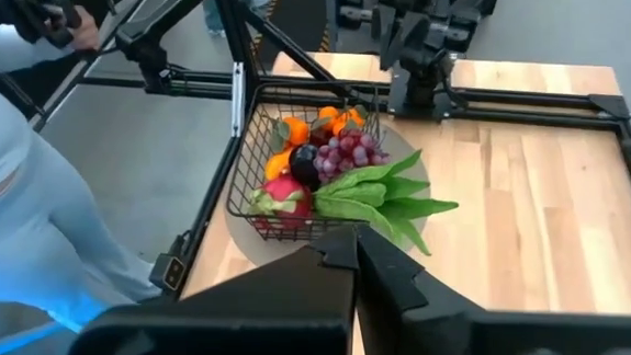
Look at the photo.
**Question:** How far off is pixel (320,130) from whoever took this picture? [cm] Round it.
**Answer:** Looking through the camera, pixel (320,130) is about 65 cm away.

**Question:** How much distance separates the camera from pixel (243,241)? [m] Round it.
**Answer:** The distance between the lens and pixel (243,241) is 0.61 m.

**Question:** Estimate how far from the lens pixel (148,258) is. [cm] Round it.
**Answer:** The distance from the camera to pixel (148,258) is 152 cm.

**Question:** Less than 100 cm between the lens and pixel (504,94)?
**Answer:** yes

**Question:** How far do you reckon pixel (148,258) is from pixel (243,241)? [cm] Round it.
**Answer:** As the crow flies, pixel (148,258) to pixel (243,241) is 112 cm.

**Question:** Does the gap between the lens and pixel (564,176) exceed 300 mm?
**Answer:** yes

